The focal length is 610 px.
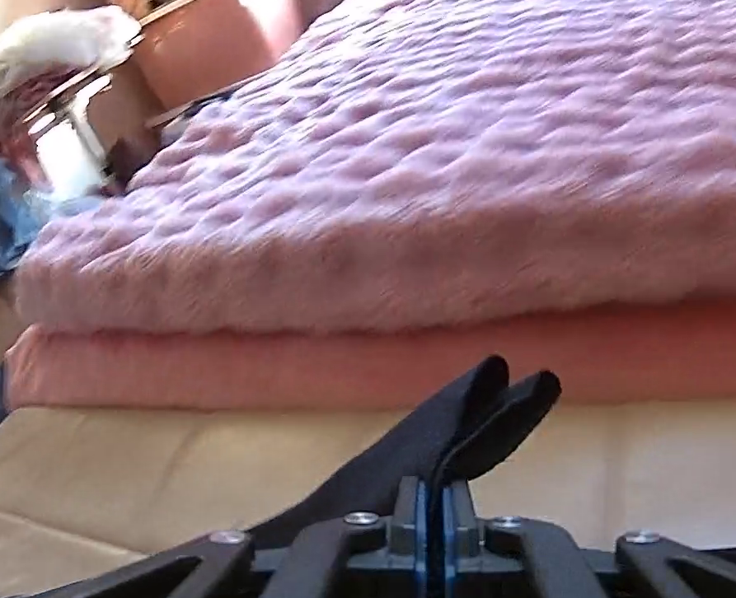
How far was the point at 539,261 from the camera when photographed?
1.497 ft

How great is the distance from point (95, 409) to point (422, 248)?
45.7 centimetres

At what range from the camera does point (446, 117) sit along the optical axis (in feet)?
2.192

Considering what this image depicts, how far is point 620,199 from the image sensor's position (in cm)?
43.4

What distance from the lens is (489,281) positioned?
47.6 cm

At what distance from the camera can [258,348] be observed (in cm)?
60.4

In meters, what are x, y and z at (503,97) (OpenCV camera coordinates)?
(0.157, -0.243, 0.703)

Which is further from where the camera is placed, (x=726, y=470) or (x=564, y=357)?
(x=564, y=357)

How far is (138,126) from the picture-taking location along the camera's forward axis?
80.35 inches

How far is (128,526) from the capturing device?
20.36 inches

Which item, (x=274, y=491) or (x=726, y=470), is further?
(x=274, y=491)

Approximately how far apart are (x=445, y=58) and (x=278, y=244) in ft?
1.735

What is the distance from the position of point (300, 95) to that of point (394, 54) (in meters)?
0.184

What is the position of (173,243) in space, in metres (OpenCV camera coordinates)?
(-0.208, -0.061, 0.639)

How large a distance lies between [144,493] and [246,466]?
117 millimetres

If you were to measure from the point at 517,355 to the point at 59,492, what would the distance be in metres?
0.504

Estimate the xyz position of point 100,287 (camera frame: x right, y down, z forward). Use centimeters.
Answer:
(-31.0, -1.7, 67.2)

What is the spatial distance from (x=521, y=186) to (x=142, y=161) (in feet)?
5.371

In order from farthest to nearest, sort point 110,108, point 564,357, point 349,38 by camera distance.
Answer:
point 110,108
point 349,38
point 564,357

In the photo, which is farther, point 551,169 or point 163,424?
point 163,424

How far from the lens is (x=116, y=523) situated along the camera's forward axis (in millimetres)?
527

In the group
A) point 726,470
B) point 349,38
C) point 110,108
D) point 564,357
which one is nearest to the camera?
point 726,470

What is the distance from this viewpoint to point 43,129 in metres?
1.751
